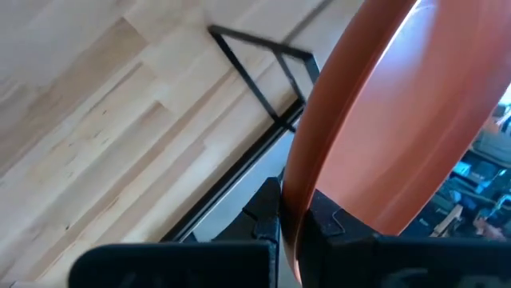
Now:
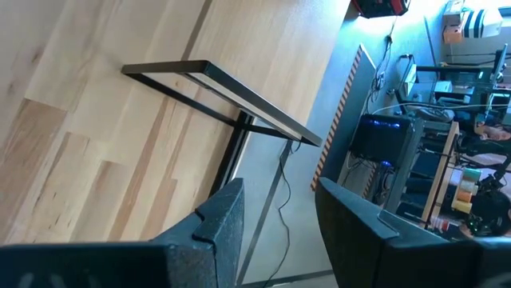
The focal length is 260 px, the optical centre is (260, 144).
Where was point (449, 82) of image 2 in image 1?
[468, 166]
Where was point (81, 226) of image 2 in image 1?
[113, 149]
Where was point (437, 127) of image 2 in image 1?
[440, 203]
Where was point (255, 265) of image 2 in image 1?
hidden
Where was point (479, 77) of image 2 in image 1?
[500, 174]
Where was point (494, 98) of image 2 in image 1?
[505, 200]
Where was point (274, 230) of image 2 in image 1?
hidden
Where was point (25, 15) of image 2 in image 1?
out of view
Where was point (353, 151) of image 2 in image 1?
hidden
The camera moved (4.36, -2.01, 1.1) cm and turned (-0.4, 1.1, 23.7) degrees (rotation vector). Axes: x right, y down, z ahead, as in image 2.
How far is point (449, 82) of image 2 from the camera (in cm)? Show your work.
In image 1: (468, 166)
Lens distortion: small
Corrected for the turn = (468, 166) rotated by (0.4, -1.1, -23.7) degrees = (451, 81)
Parallax in x = 451 − 449 = 2 px, too small to triangulate
Depth ≈ 359.0 cm
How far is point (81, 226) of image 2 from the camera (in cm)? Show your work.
In image 1: (113, 149)
Lens distortion: small
Corrected for the turn = (113, 149) rotated by (0.4, -1.1, -23.7) degrees = (121, 208)
Parallax in x = 121 − 81 = 40 px
Pixels from centre = 121 − 260 = -139 px
Depth = (focal length × move right − pixels from centre × move ahead) / parallax = (260 × 4.36 − (-139) × 1.1) / 40 = (1133.6 − (-152.9)) / 40 = 1286.5 / 40 = 32.2 cm
